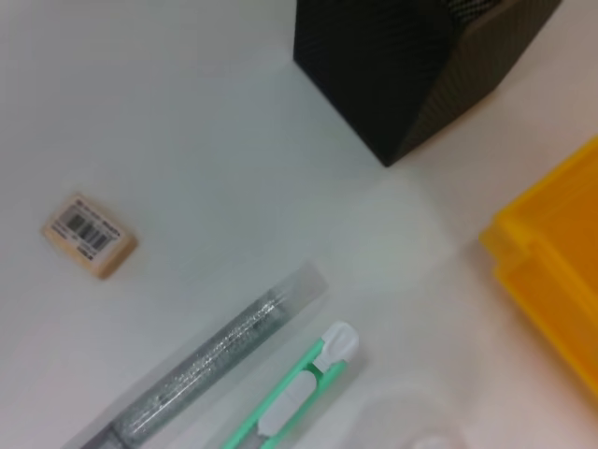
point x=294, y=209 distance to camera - 25.1 centimeters.
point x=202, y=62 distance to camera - 26.8 centimeters.
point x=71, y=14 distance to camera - 27.0 centimeters.
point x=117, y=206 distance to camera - 24.6 centimeters.
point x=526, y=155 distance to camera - 26.5 centimeters.
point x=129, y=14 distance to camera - 27.2 centimeters.
